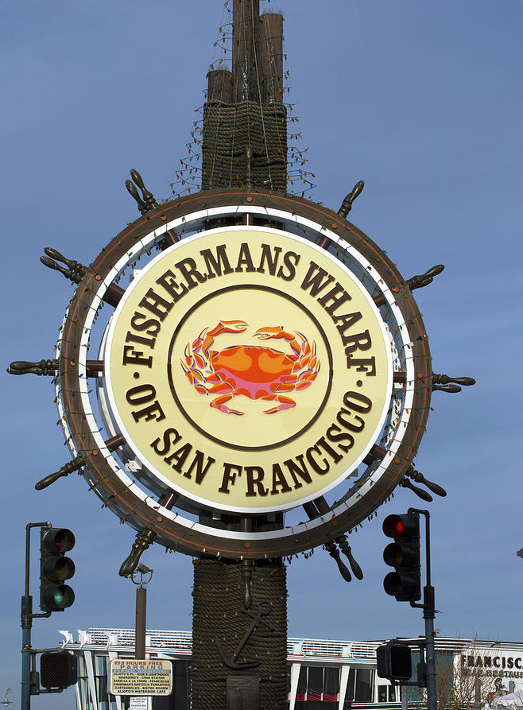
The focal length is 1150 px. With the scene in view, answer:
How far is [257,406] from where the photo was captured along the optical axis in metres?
18.1

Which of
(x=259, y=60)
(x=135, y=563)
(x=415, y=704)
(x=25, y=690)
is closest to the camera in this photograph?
(x=25, y=690)

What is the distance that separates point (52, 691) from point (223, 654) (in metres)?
3.85

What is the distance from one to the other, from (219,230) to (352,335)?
8.92ft

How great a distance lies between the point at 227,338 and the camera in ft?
59.9

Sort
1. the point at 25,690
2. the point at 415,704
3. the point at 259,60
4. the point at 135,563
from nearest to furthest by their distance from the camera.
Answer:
1. the point at 25,690
2. the point at 135,563
3. the point at 259,60
4. the point at 415,704

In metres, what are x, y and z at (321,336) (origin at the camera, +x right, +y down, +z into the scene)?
(0.97, -0.29, 18.53)

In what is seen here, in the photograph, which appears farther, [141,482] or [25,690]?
[141,482]

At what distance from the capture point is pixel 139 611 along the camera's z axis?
59.8ft

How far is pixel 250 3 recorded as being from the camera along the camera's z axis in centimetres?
2063

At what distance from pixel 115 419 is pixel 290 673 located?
35468 millimetres

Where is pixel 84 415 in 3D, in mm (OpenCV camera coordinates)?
(-2679, 915, 17439)

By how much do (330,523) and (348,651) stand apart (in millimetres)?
33156

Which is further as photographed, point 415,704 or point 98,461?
point 415,704

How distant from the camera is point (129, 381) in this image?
58.3ft

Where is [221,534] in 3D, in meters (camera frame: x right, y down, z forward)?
(-0.60, 2.70, 17.30)

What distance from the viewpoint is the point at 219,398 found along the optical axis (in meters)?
18.1

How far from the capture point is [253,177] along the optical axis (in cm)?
1953

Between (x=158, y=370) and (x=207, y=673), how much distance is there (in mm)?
4657

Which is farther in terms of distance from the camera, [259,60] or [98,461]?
[259,60]

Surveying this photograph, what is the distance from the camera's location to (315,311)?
18.6 meters

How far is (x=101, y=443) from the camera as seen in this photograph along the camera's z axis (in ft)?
56.8

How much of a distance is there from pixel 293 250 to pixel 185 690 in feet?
104
